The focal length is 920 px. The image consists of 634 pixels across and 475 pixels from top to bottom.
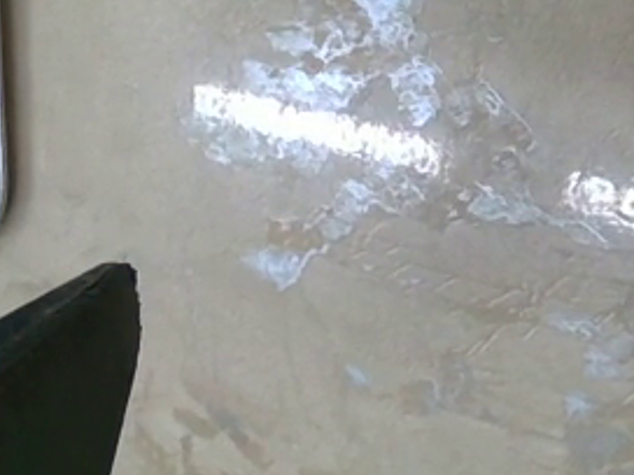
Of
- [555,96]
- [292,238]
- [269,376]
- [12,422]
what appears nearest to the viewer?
[12,422]

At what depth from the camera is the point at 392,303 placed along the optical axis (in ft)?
1.021

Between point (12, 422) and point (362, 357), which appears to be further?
point (362, 357)

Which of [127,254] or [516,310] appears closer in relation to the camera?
[516,310]

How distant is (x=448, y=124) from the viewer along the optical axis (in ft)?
0.930

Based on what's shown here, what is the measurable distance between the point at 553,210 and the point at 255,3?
0.117 m

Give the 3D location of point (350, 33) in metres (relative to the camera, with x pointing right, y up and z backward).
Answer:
(0.011, 0.065, -0.288)

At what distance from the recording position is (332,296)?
0.320m

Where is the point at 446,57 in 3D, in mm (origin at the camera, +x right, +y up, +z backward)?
(40, 56, -277)

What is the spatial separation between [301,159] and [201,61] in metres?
0.048

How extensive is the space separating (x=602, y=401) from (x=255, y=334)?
124 mm

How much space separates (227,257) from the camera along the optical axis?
333mm

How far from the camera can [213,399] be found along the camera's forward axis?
1.166 feet

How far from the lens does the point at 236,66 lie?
0.308m

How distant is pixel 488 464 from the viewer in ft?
1.032

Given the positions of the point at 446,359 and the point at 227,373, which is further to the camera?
the point at 227,373

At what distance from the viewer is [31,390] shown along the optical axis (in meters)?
0.111

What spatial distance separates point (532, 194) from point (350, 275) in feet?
0.231

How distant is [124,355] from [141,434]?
0.790 feet

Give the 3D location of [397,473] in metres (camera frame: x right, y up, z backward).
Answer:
(0.029, -0.084, -0.331)

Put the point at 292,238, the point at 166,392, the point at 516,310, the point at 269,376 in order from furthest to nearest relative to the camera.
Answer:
the point at 166,392 → the point at 269,376 → the point at 292,238 → the point at 516,310

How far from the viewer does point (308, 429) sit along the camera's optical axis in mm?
341

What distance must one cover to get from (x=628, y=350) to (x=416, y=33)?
0.119 metres
